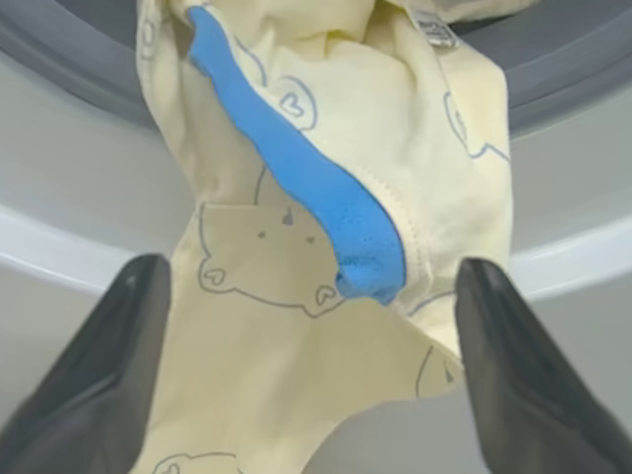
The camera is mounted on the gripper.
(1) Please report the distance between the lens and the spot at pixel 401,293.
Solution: 0.251 m
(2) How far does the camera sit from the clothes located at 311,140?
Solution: 0.253 m
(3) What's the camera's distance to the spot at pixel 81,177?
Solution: 0.296 m
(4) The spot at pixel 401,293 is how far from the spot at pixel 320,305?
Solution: 0.050 m
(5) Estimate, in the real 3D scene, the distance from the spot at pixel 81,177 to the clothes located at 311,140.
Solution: 0.102 m
